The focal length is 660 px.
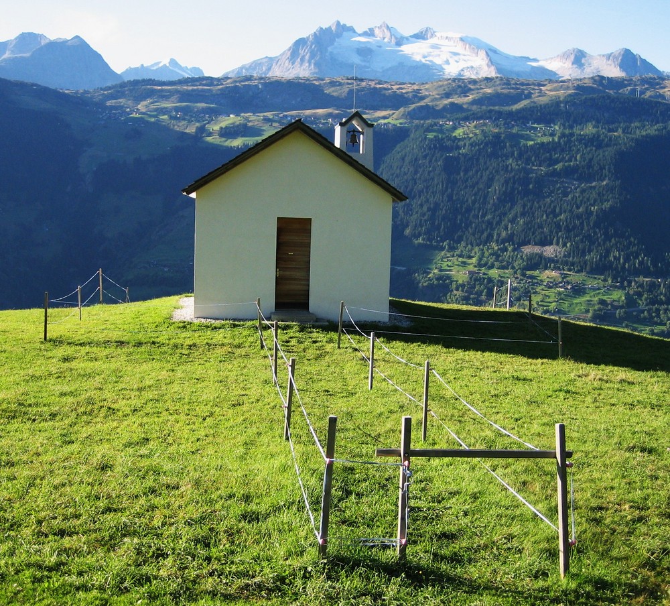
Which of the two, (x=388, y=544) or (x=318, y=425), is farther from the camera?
(x=318, y=425)

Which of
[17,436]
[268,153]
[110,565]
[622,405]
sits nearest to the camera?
[110,565]

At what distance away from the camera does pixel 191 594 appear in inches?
242

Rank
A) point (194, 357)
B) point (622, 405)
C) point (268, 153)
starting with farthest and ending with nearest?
point (268, 153), point (194, 357), point (622, 405)

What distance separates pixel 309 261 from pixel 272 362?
6875mm

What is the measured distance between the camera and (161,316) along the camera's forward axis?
21.5 meters

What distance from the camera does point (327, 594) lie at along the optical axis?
6.21 meters

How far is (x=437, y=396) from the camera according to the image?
13.4m

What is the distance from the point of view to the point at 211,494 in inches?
321

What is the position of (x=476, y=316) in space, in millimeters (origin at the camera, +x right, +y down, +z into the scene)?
(5660, 549, 26484)

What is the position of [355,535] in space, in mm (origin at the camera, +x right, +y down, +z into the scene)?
(222, 2517, 7188)

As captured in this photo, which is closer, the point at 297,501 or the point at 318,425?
the point at 297,501

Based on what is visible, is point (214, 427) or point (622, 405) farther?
point (622, 405)

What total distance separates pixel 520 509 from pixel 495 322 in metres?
17.2

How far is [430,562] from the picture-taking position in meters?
6.80

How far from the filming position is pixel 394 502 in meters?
8.05

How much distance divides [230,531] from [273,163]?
15742mm

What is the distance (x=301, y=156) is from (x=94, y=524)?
15.9 m

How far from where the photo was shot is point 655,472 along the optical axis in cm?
959

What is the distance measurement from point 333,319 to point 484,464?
12922 millimetres

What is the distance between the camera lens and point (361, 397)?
13109 millimetres

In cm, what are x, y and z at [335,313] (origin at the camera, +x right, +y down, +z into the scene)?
(1, 35, 2214)

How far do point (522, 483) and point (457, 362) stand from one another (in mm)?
8316
